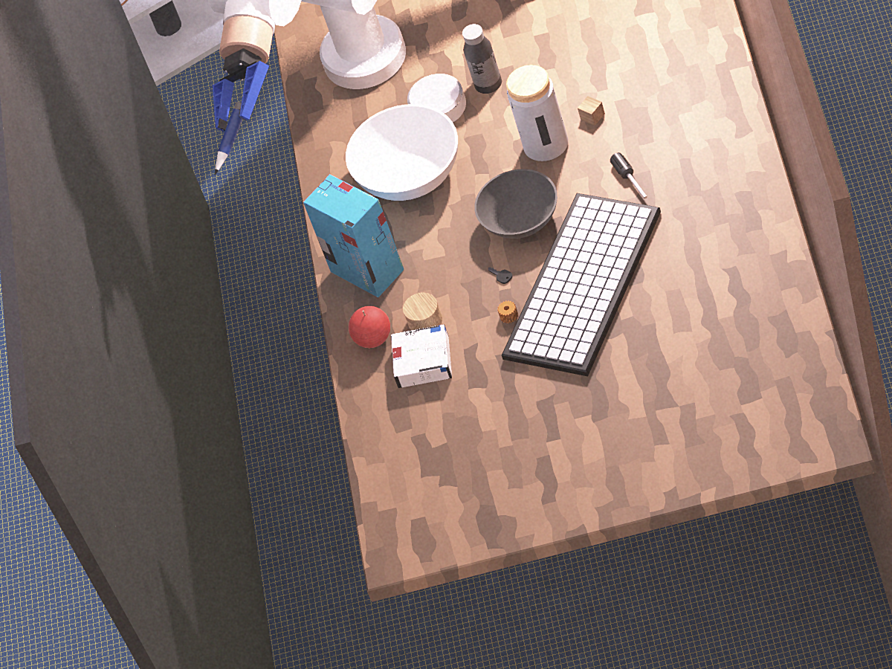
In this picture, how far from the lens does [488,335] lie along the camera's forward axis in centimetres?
444.7

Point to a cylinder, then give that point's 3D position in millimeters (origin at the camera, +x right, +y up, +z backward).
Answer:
(422, 311), at (-33, 32, -4456)

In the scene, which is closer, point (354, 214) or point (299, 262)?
point (354, 214)

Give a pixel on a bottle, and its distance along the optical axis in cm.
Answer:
(481,60), 467.3 cm

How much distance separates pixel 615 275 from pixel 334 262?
0.41 m

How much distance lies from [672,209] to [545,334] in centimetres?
27.8

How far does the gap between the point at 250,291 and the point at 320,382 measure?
0.896 ft

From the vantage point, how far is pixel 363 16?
4716mm

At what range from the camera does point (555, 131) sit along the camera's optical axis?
457.9cm

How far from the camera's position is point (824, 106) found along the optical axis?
227.82 inches

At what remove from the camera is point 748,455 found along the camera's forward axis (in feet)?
13.86

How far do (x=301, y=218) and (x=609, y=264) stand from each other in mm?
1533

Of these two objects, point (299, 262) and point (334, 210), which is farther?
point (299, 262)

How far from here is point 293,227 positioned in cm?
589.0

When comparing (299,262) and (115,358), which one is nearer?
(115,358)

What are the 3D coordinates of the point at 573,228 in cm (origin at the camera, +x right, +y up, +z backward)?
(18.3, 15.2, -451.1)

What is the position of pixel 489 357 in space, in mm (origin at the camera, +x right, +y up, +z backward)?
(61, -33, -4423)

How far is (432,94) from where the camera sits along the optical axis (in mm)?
4705

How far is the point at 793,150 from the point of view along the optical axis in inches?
171.63
